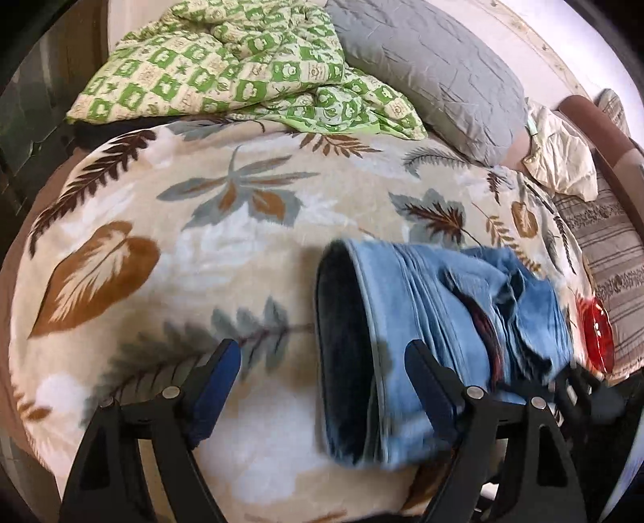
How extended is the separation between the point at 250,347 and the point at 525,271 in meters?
0.360

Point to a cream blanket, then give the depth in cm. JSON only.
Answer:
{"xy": [169, 225], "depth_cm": 20.4}

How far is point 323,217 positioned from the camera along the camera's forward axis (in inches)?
10.00

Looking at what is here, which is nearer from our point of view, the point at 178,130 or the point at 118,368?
the point at 118,368

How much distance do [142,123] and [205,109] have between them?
0.101 meters

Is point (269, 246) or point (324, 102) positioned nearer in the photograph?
point (269, 246)

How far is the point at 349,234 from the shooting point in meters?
0.251

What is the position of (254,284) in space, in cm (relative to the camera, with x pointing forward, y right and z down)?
(19.8, -5.3, 0.6)

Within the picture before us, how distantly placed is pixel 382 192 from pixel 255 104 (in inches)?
9.47

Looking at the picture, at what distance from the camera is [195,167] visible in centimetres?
24.9

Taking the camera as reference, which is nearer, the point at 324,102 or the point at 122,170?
the point at 122,170

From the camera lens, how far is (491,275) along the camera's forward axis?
0.227 meters

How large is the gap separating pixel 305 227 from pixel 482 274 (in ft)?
0.622

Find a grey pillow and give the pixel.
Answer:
(435,76)

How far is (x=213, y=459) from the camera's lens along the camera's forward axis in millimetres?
128

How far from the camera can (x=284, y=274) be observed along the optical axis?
20.9cm

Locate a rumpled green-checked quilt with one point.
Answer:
(241, 68)

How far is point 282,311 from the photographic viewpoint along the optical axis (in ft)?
0.630

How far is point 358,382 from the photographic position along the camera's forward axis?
0.168m

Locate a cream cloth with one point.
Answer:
(564, 160)

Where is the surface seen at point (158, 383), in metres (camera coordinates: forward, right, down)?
(0.139, -0.118, 0.077)
